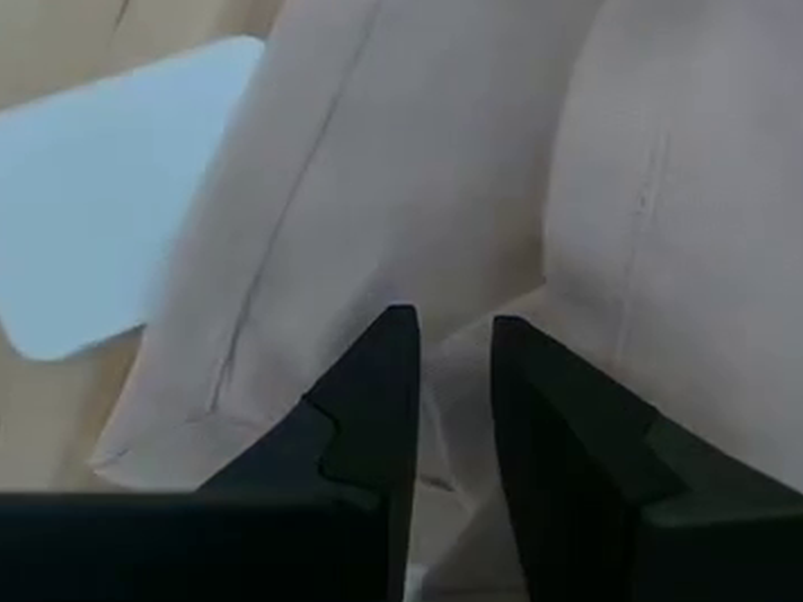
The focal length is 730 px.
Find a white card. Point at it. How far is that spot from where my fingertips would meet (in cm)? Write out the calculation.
Where the fingertips would meet: at (457, 338), depth ≈ 10.9 cm
White card: at (93, 188), depth ≈ 10.9 cm
Ahead = object depth − fingertip depth = 10.9 − 10.9 = 0.0 cm
Right of the fingertips ≈ -5.4 cm
Down from the fingertips ≈ -2.2 cm
Distance = √(ahead² + right² + down²) = √(0.0² + (-5.4)² + (-2.2)²) = 5.8 cm
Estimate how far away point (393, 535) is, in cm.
6.5
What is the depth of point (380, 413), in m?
0.072
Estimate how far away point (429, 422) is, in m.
0.113
